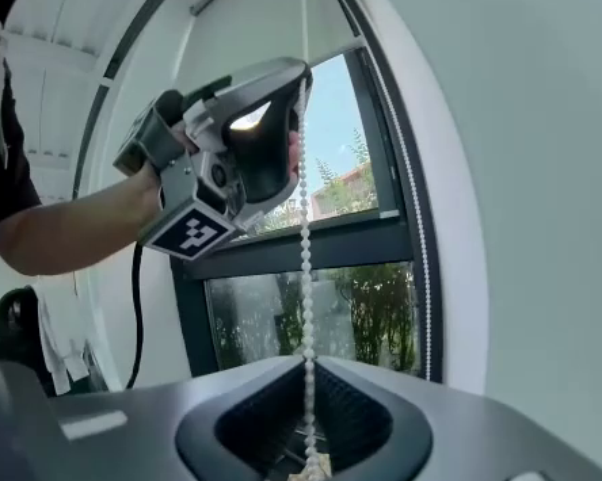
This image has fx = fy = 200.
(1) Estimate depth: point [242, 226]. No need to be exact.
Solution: 19 centimeters
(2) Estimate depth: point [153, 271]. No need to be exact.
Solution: 59 centimeters
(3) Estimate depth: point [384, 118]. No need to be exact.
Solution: 34 centimeters
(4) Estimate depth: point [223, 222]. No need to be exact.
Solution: 16 centimeters
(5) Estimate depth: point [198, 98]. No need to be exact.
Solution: 15 centimeters
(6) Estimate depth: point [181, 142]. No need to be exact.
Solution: 14 centimeters
